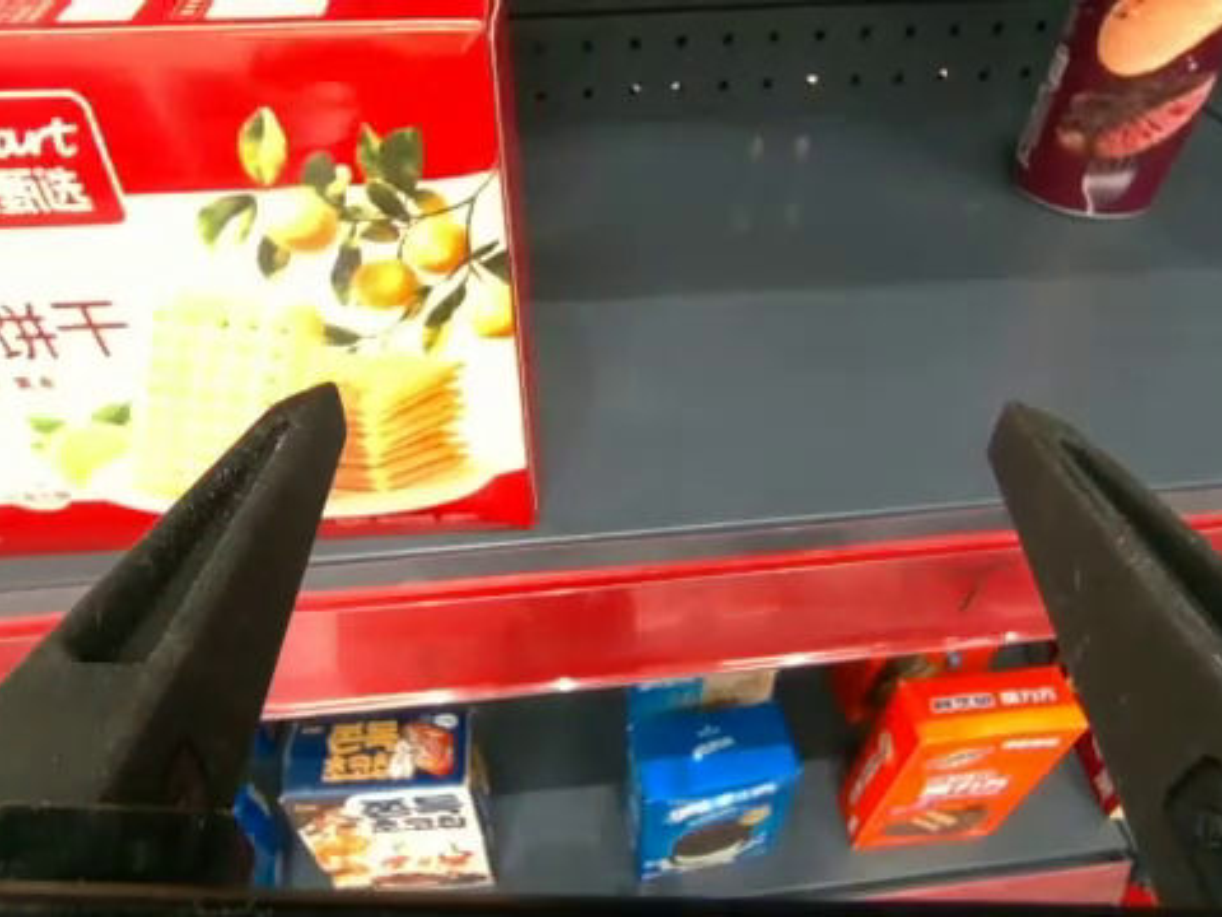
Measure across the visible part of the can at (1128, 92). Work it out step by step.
True span ≈ 6.9 cm
Opposite edges: (1055, 56), (1196, 126)
Apparent span = √((1196 - 1055)² + (126 - 56)²) = 157 px
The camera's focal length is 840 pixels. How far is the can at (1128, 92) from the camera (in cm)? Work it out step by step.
Distance = focal length × true span / apparent span = 840 × 6.9 / 157 = 36.9 cm
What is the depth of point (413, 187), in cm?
16.8
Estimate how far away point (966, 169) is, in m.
0.421
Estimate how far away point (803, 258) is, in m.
0.361
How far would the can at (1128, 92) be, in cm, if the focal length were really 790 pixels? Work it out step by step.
Distance = focal length × true span / apparent span = 790 × 6.9 / 157 = 34.7 cm
